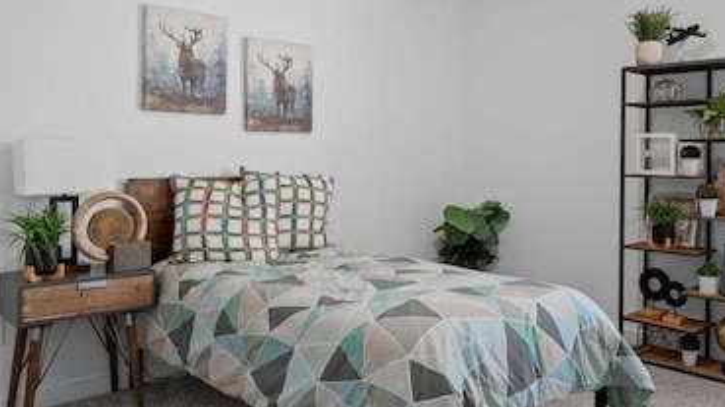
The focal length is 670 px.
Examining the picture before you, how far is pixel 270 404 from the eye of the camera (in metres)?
2.54

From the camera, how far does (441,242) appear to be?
509 centimetres

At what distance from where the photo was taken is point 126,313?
3.32 m

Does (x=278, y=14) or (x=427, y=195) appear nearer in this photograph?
(x=278, y=14)

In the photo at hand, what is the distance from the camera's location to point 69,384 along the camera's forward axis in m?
3.60

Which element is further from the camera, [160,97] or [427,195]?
[427,195]

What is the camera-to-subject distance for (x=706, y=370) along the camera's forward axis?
3554 mm

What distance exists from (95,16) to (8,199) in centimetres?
96

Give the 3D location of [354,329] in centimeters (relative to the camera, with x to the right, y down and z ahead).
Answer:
(-2, 42, 234)

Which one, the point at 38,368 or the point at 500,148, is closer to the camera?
the point at 38,368

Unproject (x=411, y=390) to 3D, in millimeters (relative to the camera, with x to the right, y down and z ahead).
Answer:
(156, 558, 2084)

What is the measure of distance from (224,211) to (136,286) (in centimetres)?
56

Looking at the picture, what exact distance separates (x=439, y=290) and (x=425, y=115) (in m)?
2.54

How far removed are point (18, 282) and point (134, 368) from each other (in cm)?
63

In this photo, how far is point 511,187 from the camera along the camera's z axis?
16.3 ft

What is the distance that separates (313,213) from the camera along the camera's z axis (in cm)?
387

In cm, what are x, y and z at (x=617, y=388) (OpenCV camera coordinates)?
(104, 75, 269)

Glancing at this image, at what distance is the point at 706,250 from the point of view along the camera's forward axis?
3498 millimetres

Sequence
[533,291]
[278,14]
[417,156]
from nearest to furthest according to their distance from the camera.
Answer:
[533,291]
[278,14]
[417,156]

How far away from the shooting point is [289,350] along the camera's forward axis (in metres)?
2.51

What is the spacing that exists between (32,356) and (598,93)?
136 inches

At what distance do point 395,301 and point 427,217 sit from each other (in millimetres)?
2575

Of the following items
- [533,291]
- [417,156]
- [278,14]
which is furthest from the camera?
[417,156]
